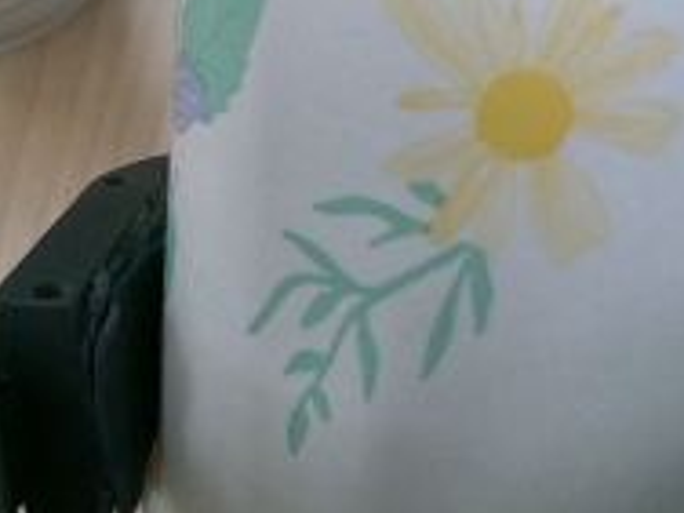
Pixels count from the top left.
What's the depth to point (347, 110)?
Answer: around 2.4 inches
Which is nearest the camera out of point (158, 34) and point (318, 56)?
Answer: point (318, 56)
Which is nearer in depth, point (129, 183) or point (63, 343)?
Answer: point (63, 343)
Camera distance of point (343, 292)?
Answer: around 2.5 inches
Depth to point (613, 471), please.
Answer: around 2.6 inches
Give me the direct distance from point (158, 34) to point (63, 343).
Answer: around 5.7 inches
